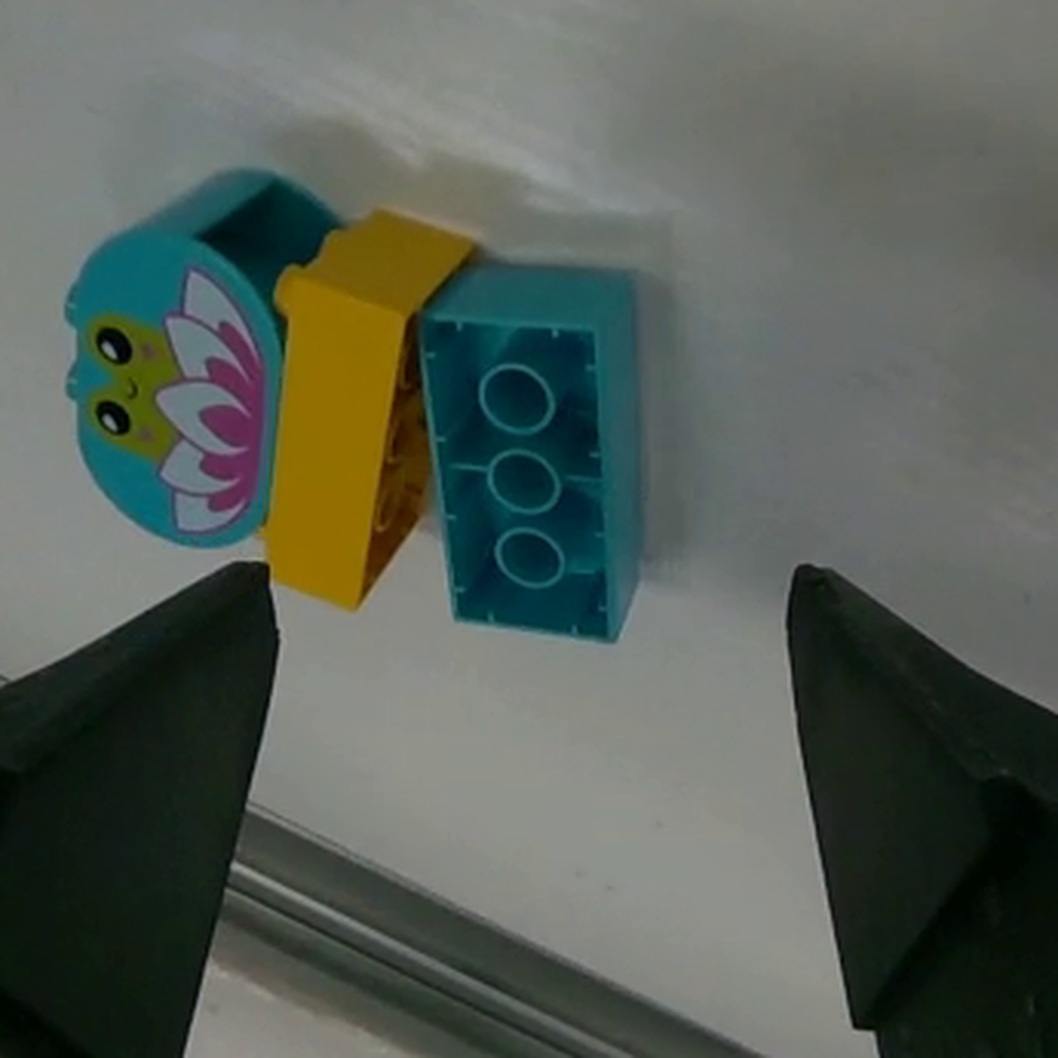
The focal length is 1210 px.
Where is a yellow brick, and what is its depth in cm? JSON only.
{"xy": [351, 458], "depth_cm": 20.2}
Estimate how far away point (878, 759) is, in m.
0.103
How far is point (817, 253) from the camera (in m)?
0.193
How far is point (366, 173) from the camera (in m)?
0.208
